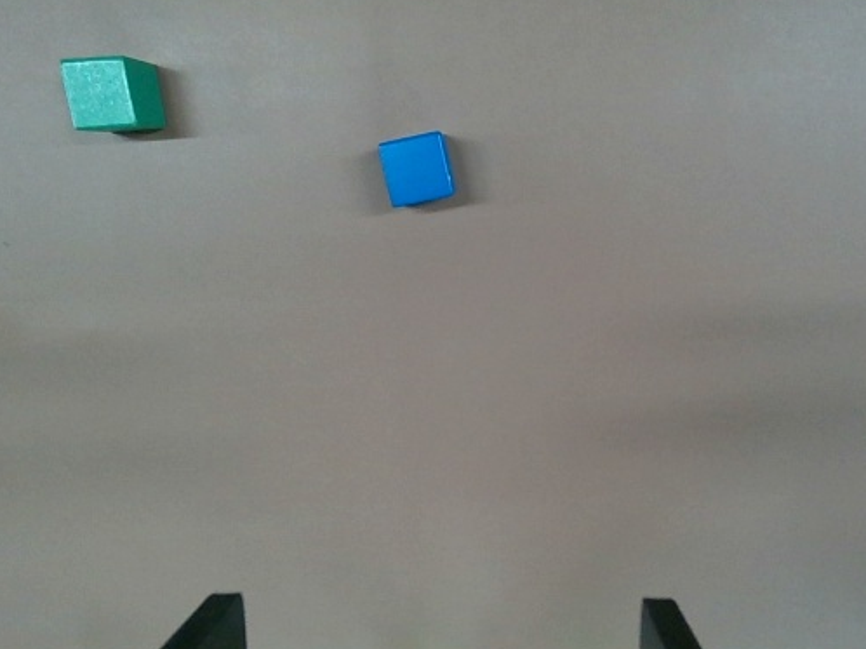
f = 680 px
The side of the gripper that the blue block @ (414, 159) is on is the left.
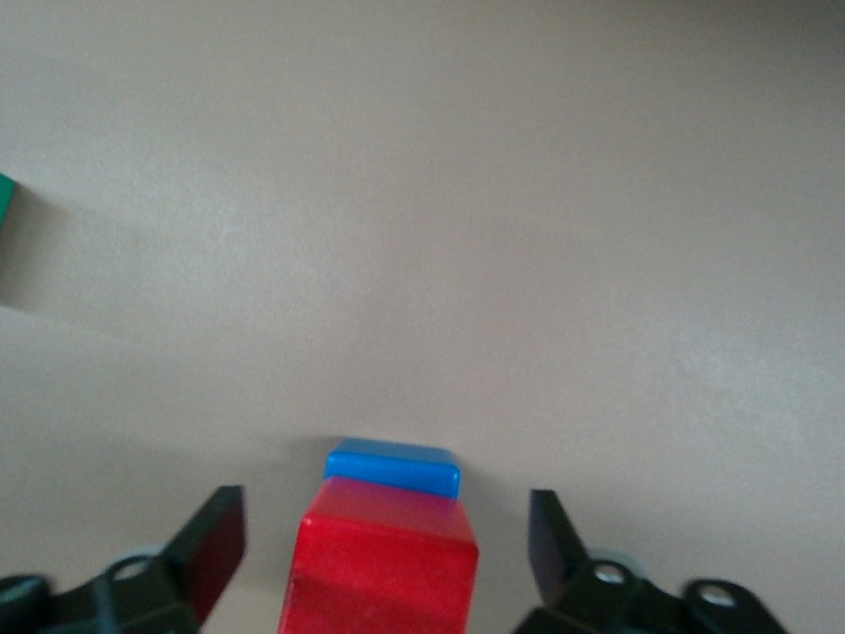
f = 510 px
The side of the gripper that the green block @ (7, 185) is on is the left.
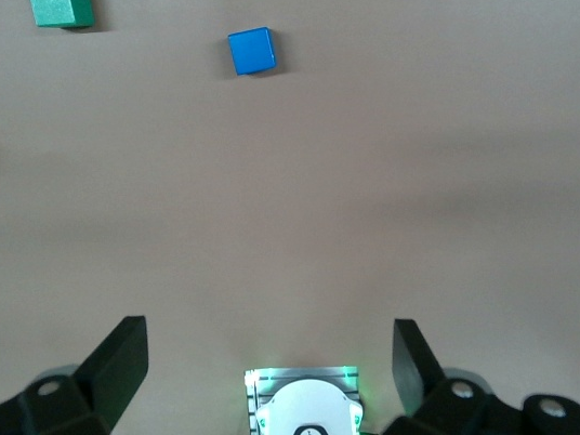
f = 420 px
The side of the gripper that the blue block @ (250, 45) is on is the left.
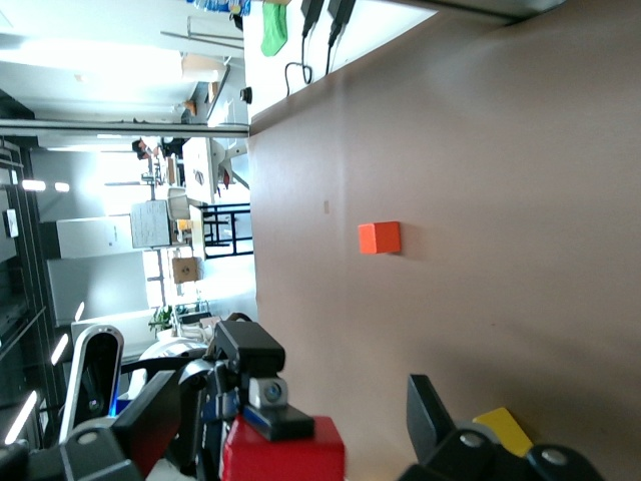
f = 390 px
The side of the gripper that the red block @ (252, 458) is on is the left.
